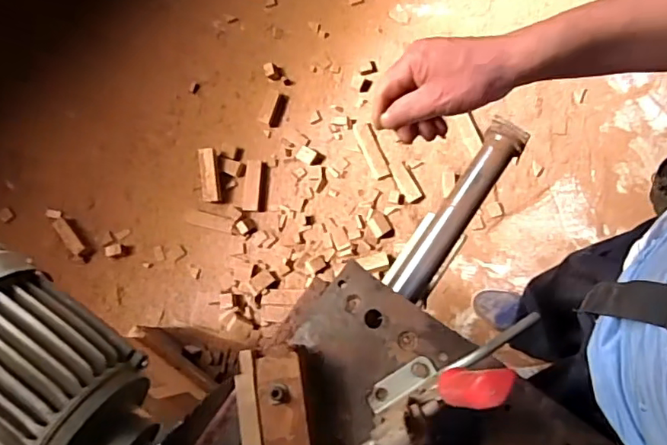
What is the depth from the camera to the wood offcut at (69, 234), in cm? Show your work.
Opposite edges: (56, 218), (82, 256)
Physical size across the view ≈ 11.5 cm
Apparent size = √((82 - 56)² + (256 - 218)²) = 46 px
Focal length ≈ 550 px
Depth = focal length · physical size / apparent size = 550 · 11.5 / 46 = 137.5 cm
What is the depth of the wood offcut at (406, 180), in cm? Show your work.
Opposite edges: (394, 162), (416, 202)
Physical size across the view ≈ 11.7 cm
Apparent size = √((416 - 394)² + (202 - 162)²) = 46 px
Depth = focal length · physical size / apparent size = 550 · 11.7 / 46 = 139.9 cm
